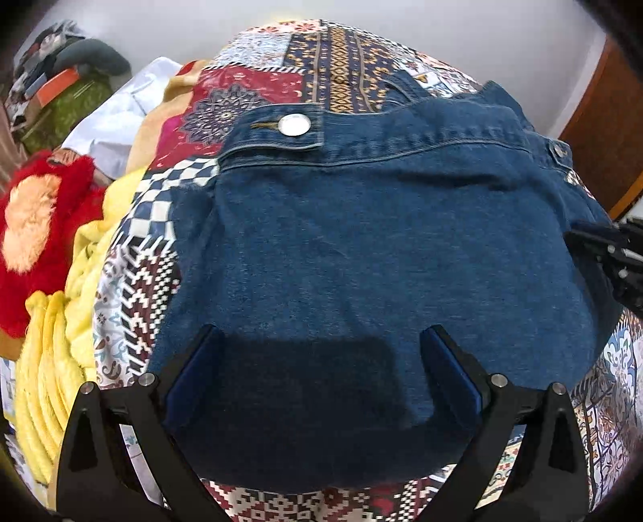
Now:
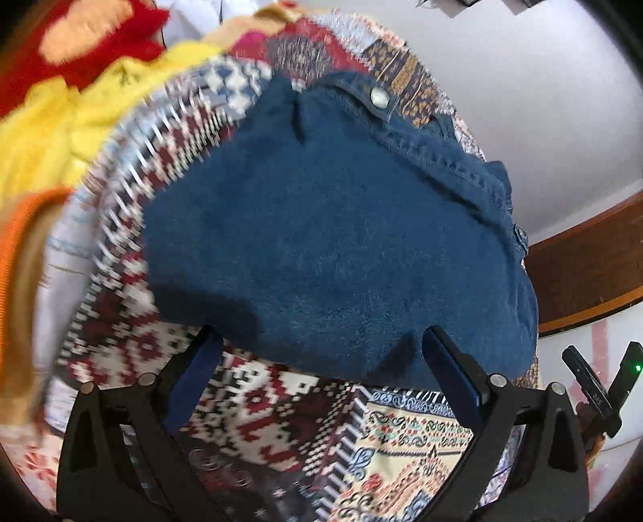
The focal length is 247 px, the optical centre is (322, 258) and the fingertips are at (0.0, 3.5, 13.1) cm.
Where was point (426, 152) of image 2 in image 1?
[396, 143]
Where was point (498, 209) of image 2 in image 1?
[520, 149]
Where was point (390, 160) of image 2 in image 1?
[352, 184]
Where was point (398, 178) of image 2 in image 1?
[372, 200]
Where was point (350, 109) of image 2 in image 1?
[269, 162]
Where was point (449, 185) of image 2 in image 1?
[445, 168]
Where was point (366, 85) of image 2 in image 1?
[270, 124]
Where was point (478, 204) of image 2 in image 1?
[495, 169]
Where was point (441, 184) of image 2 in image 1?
[433, 174]
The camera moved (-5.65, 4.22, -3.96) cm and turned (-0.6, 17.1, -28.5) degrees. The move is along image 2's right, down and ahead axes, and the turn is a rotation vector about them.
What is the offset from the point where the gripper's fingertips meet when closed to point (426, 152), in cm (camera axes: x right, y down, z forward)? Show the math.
Same point in image 1: (396, 143)
Lens distortion: too large to triangulate
Depth by eye ≈ 18.5 cm
Right of the camera ≈ 8.9 cm
Down from the camera ≈ -9.1 cm
Offset = (right, down, depth) - fingertips = (8.9, -9.1, 18.5) - (0.0, 3.5, 13.1) = (8.9, -12.6, 5.4) cm
Between the fingers? no
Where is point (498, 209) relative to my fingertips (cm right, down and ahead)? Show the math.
Same point in image 1: (520, 149)
Lens distortion: too large to triangulate
Depth by eye ≈ 20.2 cm
Right of the camera ≈ 18.1 cm
Down from the camera ≈ -5.1 cm
Offset = (right, down, depth) - fingertips = (18.1, -5.1, 20.2) - (0.0, 3.5, 13.1) = (18.1, -8.6, 7.1) cm
Between the fingers? no
